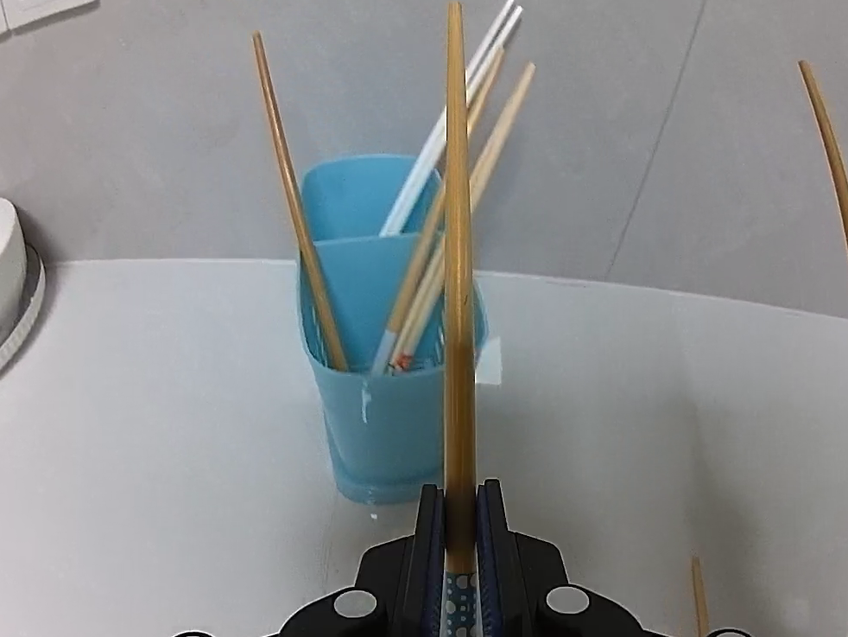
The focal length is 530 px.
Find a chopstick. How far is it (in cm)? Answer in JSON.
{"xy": [290, 193], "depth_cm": 24.1}
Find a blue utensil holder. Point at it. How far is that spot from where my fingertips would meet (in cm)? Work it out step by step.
Where the fingertips would meet: at (455, 515), depth ~ 13.1 cm
Blue utensil holder: at (382, 419), depth ~ 23.3 cm
Ahead = object depth - fingertip depth = 23.3 - 13.1 = 10.2 cm
Right of the fingertips ~ -3.2 cm
Down from the fingertips ~ -1.6 cm
Total distance = sqrt(ahead**2 + right**2 + down**2) = sqrt(10.2**2 + (-3.2)**2 + (-1.6)**2) = 10.8 cm
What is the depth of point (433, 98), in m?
0.303
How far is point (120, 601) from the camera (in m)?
0.252
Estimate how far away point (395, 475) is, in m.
0.289
